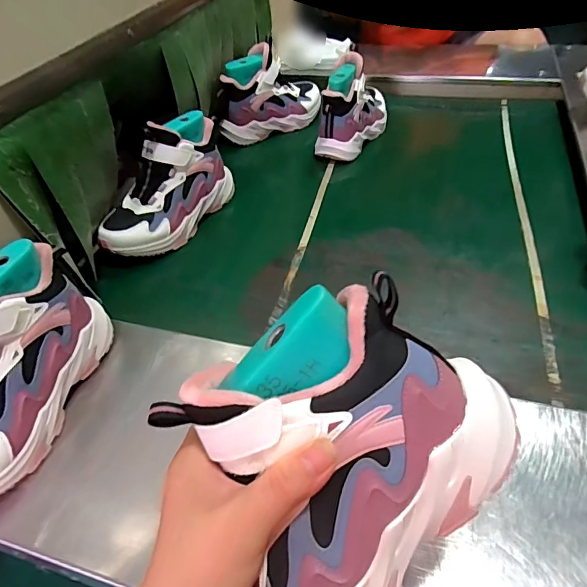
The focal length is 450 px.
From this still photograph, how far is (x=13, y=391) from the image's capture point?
395 millimetres

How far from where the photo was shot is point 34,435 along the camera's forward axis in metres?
0.402

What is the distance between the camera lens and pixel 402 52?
1.113 metres

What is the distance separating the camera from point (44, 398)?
0.416 m

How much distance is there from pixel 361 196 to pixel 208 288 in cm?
30.3

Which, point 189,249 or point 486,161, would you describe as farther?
point 486,161

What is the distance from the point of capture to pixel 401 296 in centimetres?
56.6

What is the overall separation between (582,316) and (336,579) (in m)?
0.445

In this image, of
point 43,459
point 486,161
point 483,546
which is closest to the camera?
point 483,546

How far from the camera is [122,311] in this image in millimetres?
583

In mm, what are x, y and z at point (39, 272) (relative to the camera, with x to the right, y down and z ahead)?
(-241, -20, 429)

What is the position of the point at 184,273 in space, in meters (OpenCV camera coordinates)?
(-0.164, -0.030, 0.676)

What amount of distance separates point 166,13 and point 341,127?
1.027ft

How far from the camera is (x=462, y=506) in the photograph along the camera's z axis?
23.7cm

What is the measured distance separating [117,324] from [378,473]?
0.380 metres

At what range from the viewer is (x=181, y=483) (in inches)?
9.46

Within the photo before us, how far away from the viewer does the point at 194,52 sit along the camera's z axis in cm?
71.7

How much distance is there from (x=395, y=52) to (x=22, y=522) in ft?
3.865

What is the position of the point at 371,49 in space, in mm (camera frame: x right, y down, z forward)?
(194, -606, 1119)

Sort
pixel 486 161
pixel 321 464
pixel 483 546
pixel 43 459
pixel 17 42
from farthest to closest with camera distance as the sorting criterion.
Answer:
pixel 486 161
pixel 17 42
pixel 43 459
pixel 483 546
pixel 321 464

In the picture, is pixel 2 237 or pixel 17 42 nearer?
pixel 2 237

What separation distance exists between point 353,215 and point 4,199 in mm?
479
